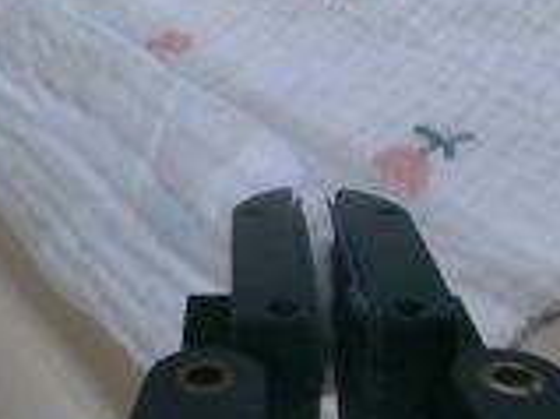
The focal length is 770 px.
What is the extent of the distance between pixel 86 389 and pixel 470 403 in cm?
13.6

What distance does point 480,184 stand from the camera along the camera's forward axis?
0.206 metres

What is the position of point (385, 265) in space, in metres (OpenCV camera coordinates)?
(0.012, 0.006, 0.088)

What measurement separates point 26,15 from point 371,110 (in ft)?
0.329

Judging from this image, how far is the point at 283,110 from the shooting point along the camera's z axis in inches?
9.16

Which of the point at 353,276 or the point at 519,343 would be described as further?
the point at 519,343

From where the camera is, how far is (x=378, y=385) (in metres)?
0.078

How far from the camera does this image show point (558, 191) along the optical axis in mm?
202

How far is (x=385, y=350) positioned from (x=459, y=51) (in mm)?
178

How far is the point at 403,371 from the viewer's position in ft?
0.256

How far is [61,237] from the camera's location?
18.2cm

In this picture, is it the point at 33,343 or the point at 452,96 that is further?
the point at 452,96

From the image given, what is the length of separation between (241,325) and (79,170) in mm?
113

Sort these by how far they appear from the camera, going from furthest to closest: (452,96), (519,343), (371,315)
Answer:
1. (452,96)
2. (519,343)
3. (371,315)

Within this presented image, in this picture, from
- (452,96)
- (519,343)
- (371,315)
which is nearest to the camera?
(371,315)

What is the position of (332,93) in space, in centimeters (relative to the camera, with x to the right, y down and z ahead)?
(1.6, -3.5, 23.5)

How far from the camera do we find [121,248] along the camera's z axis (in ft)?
0.556

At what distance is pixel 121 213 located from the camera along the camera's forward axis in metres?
0.172

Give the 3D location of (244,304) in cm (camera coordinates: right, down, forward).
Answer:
(-0.4, 1.0, 8.1)

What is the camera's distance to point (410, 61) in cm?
23.9

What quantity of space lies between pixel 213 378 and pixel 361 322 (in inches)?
0.73
